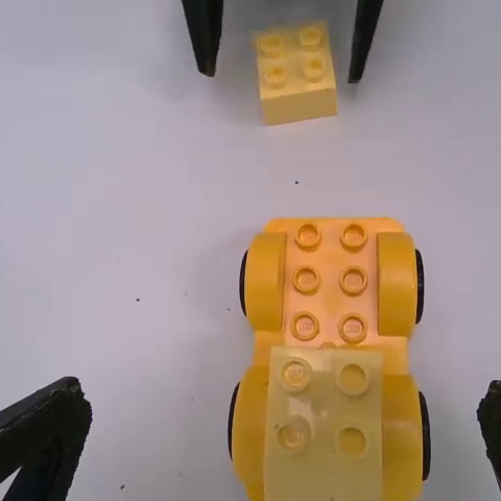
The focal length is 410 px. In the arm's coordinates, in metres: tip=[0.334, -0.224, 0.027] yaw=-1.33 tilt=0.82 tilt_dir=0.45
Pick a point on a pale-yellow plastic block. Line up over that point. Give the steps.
Pale-yellow plastic block: pixel (295, 67)
Where the gripper would land: (298, 401)
Error right in the picture ≈ -0.001 m
Error up in the picture ≈ 0.138 m
Picture right, in the arm's axes = (cos(yaw), sin(yaw)) = (cos(-1.33), sin(-1.33)) = (0.238, -0.971)
Picture up, in the arm's axes = (-sin(yaw), cos(yaw)) = (0.971, 0.238)
Move = error right × picture right + error up × picture up = -0.001 × (0.238, -0.971) + 0.138 × (0.971, 0.238) = (0.134, 0.034) m
New position = tip + move = (0.334, -0.224) + (0.134, 0.034) = (0.468, -0.190) m
Distance to move = √(0.134² + 0.034²) = 0.138 m
Lined up before moving (within 0.02 m)? 0.138 ≥ 0.02, so no
